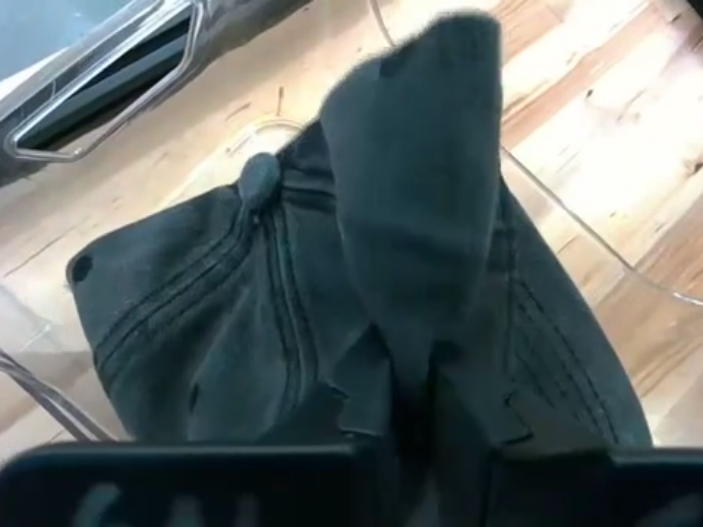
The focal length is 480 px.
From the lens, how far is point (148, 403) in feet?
0.487

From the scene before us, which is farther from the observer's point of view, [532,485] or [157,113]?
[157,113]

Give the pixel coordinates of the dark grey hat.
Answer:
(382, 322)

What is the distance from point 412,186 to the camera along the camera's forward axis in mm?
95

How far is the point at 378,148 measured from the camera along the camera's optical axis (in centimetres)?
9.7

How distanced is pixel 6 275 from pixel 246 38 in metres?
0.167

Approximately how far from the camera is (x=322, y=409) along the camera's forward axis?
67mm

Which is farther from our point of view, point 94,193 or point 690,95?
point 690,95

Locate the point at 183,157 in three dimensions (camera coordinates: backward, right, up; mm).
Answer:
(-243, -85, 54)

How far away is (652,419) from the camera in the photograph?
0.843 feet

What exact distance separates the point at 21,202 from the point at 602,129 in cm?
32.2

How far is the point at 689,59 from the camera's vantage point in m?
0.314

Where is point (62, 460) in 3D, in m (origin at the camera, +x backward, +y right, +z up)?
(-0.035, -0.021, -0.014)

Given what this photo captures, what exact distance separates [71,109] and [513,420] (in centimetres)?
25.0

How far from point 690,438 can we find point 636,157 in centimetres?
17.0

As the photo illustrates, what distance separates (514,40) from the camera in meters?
0.292

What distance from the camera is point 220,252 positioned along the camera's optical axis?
145 millimetres

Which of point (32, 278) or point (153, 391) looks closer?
point (153, 391)
